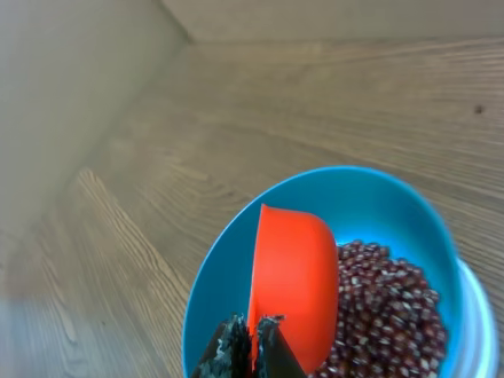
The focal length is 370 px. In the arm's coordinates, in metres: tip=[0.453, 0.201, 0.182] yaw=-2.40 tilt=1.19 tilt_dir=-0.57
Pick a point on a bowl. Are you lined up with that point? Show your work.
Bowl: pixel (371, 207)
Spot straight below the gripper: below the picture
Offset right in the picture: about 0.011 m
Offset up in the picture: about 0.116 m
Picture right, in the arm's axes = (cos(yaw), sin(yaw)) = (cos(-2.40), sin(-2.40)) = (-0.737, -0.675)
Picture up, in the arm's axes = (-sin(yaw), cos(yaw)) = (0.675, -0.737)
Move = offset right * picture right + offset up * picture up = 0.011 * (-0.737, -0.675) + 0.116 * (0.675, -0.737) = (0.070, -0.093) m
Target = tip + move = (0.453, 0.201) + (0.070, -0.093) = (0.523, 0.108) m
Distance to move = sqrt(0.070^2 + (-0.093)^2) = 0.116 m
Lined up (within 0.02 m)? 0.116 >= 0.02, so no
